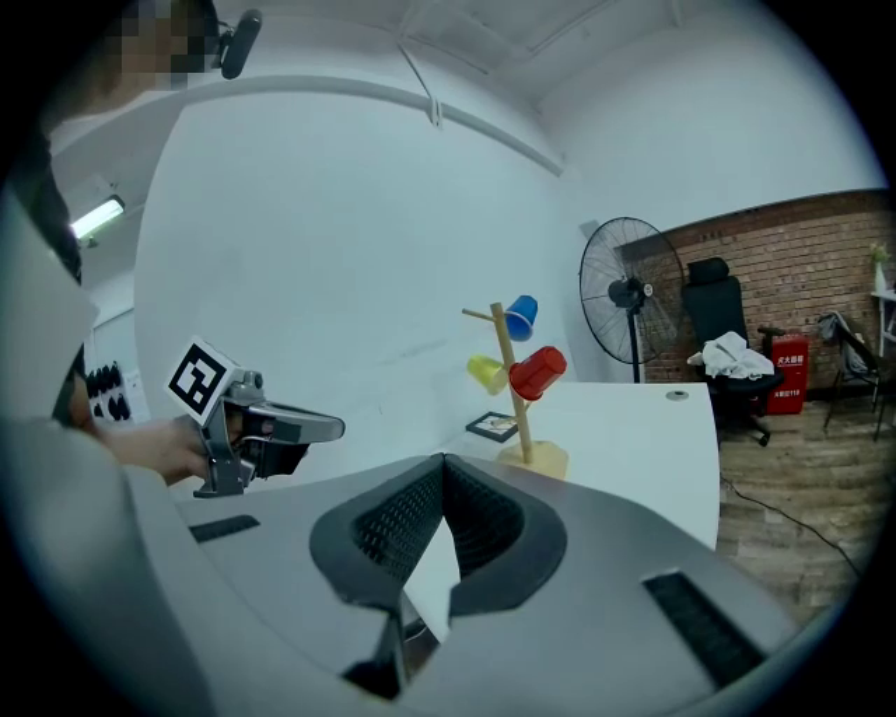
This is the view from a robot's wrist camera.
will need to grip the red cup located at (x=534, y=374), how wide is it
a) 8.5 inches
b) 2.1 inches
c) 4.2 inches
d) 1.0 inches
b) 2.1 inches
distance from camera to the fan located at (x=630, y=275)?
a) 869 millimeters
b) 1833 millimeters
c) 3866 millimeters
a) 869 millimeters
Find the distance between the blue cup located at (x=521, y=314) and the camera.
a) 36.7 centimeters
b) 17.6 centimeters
a) 36.7 centimeters
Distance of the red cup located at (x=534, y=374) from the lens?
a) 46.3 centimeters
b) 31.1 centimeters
b) 31.1 centimeters
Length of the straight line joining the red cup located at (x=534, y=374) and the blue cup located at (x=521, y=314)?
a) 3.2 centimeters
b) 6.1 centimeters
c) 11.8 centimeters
c) 11.8 centimeters
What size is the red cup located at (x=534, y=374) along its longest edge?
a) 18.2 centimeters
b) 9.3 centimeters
b) 9.3 centimeters
